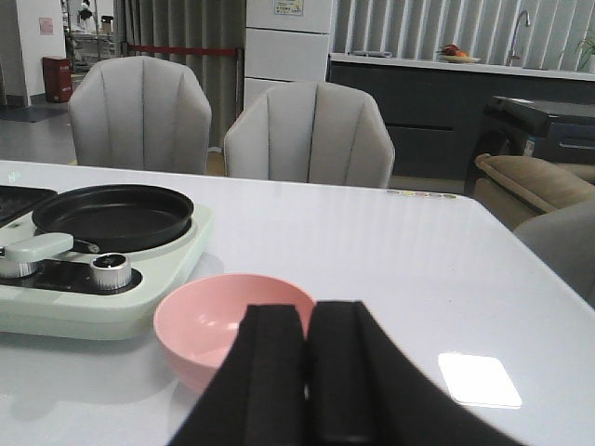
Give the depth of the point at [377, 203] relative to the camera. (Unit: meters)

0.832 meters.

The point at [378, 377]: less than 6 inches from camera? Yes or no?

Yes.

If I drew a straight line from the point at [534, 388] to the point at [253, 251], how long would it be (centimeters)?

35.4 centimeters.

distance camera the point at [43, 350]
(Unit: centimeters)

39.5 centimeters.

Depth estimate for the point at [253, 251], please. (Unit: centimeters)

61.4 centimeters.

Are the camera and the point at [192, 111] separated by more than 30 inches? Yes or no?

Yes.

